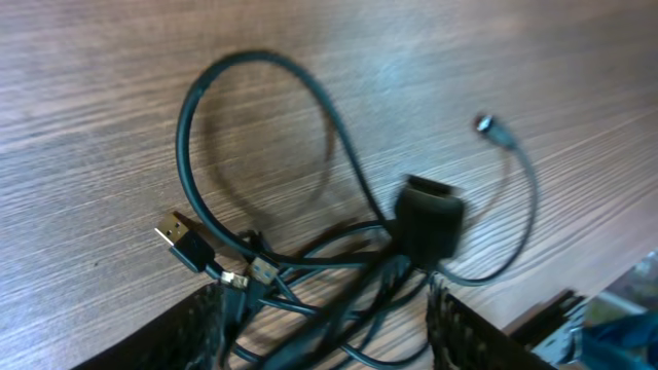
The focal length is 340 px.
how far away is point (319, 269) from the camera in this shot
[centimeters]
22.5

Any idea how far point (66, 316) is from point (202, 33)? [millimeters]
154

